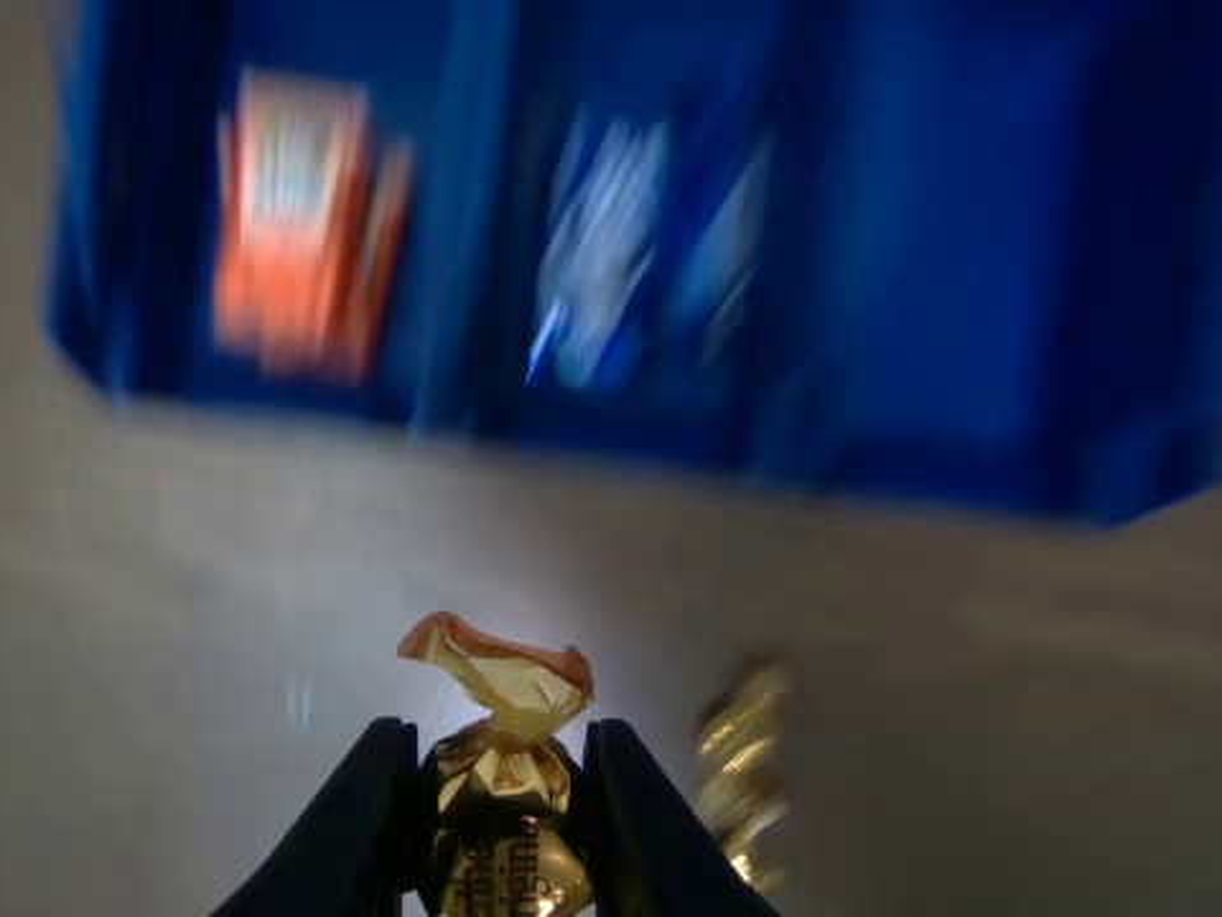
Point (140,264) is 6cm above the work surface.
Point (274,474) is 0cm above the work surface.
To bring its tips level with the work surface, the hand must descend 20cm.
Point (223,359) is 3cm above the work surface.
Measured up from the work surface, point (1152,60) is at 6cm.
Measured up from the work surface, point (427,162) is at 3cm.
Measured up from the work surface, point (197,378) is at 3cm.
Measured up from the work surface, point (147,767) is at 0cm.
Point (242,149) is 5cm above the work surface.
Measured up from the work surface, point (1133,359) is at 6cm.
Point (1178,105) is 7cm above the work surface.
